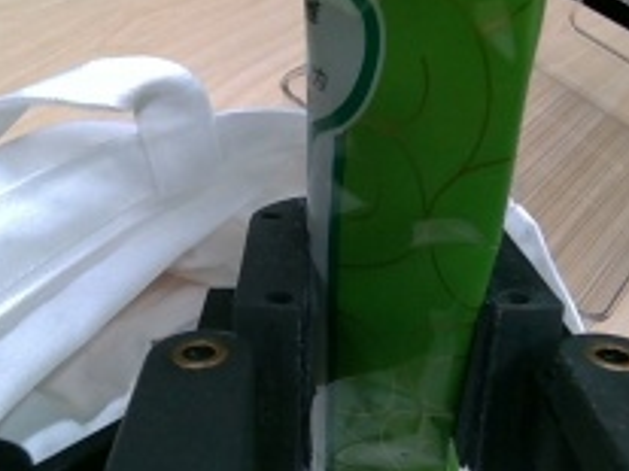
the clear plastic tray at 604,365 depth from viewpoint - Clear plastic tray not found
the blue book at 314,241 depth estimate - Can't see any blue book
